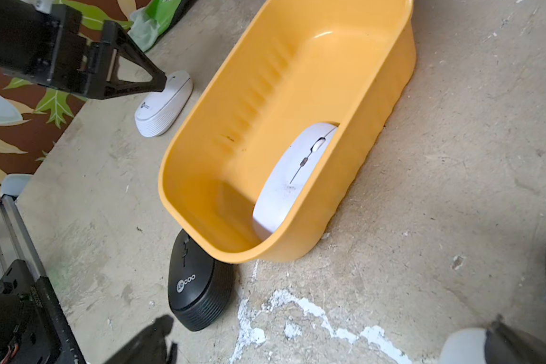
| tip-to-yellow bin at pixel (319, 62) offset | left by 0 centimetres / up by 2 centimetres / forward by 29 centimetres |
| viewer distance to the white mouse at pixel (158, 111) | 41 centimetres |
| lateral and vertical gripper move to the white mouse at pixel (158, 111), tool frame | left by 21 centimetres / down by 4 centimetres |
